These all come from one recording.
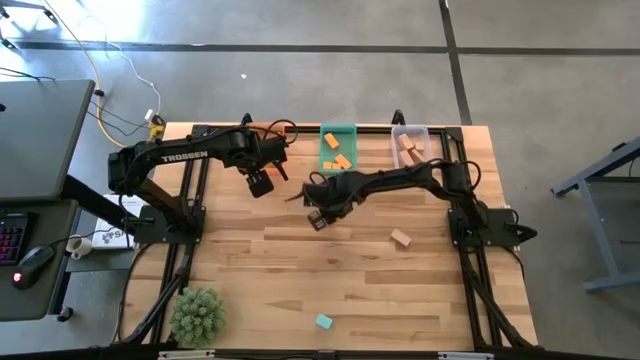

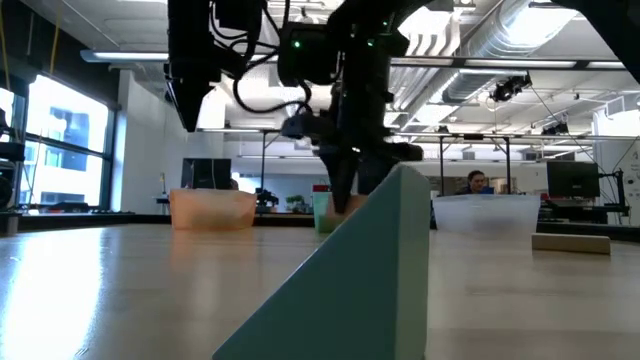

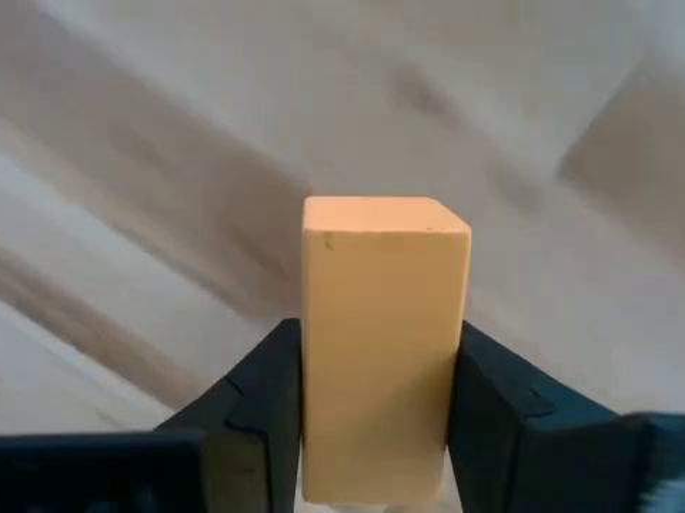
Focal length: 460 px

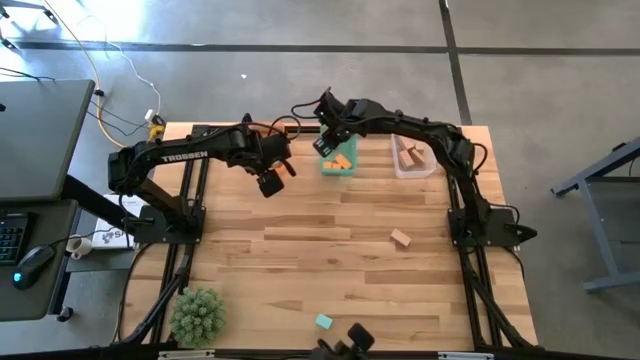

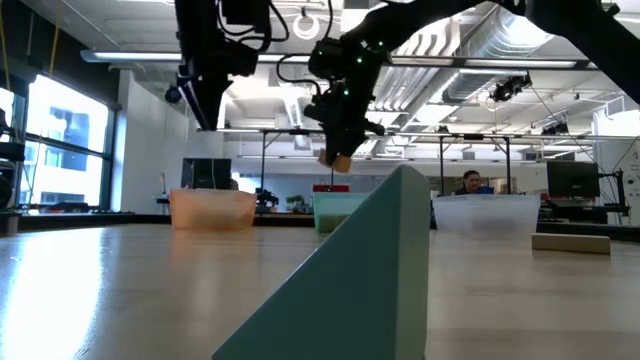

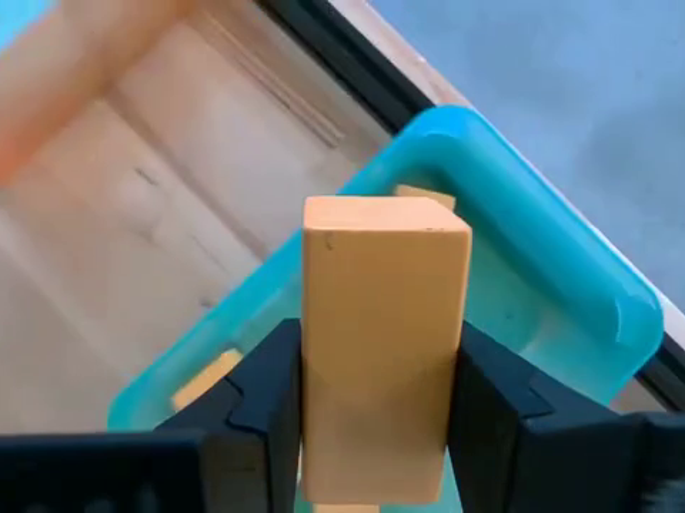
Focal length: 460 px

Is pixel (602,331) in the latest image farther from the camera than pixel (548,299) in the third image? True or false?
True.

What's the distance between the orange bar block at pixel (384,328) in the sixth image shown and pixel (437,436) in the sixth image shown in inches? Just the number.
1.0

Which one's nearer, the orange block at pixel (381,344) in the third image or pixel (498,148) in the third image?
orange block at pixel (381,344) in the third image

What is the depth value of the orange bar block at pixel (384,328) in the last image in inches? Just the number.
3.3

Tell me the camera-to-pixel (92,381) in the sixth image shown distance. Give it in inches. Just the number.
8.7

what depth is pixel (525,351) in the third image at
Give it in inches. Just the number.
5.8

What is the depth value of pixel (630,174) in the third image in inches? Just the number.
5.3

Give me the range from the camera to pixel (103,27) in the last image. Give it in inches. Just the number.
8.2

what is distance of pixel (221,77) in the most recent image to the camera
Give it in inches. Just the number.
9.6

